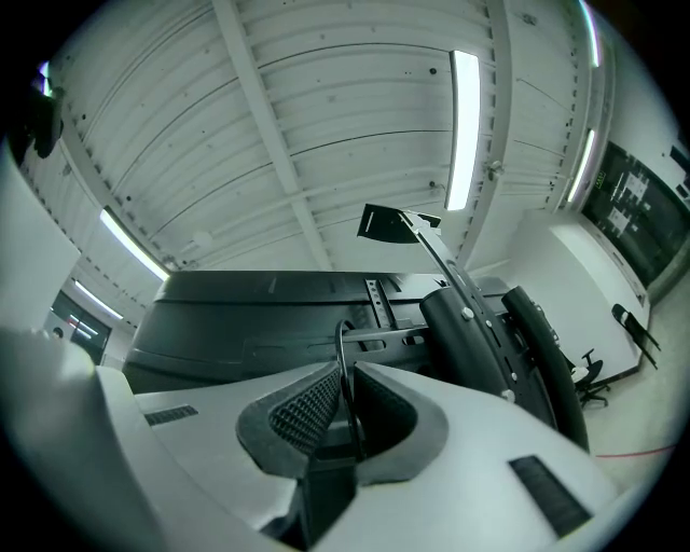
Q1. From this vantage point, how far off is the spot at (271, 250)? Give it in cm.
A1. Around 169.0 cm.

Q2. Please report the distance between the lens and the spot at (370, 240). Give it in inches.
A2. Looks like 71.1 in.

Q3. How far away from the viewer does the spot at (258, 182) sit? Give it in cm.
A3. Looks like 114.0 cm.

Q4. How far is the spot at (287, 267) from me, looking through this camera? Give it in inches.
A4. Its depth is about 75.6 in.

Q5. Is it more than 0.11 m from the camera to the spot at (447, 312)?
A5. yes

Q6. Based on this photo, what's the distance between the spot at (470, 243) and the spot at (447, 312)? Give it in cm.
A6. About 243.8 cm, straight-line.

